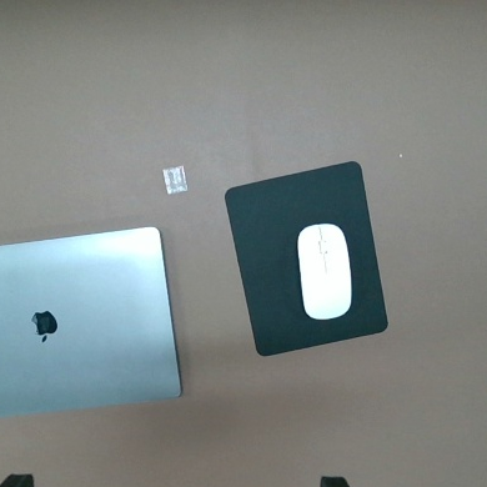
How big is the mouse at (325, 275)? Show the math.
Physical span ≈ 11.4 cm
Opposite edges: (320, 223), (330, 319)
Span in the image = √((330 − 320)² + (319 − 223)²) = 97 px
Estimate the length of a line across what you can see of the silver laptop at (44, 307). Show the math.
Physical span ≈ 20.9 cm
Opposite edges: (36, 241), (58, 409)
Span in the image = √((58 − 36)² + (409 − 241)²) = 169 px
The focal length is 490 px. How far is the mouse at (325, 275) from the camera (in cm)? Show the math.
Distance = focal length × physical span / span in the image = 490 × 11.4 / 97 = 57.6 cm
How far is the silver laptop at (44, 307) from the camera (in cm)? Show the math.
Distance = focal length × physical span / span in the image = 490 × 20.9 / 169 = 60.6 cm
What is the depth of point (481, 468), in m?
0.609
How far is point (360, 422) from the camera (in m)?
0.605
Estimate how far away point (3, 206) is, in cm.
58.2
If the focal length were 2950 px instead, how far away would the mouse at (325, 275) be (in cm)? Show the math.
Distance = focal length × physical span / span in the image = 2950 × 11.4 / 97 = 346.7 cm
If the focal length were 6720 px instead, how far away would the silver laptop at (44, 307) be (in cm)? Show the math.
Distance = focal length × physical span / span in the image = 6720 × 20.9 / 169 = 831.1 cm
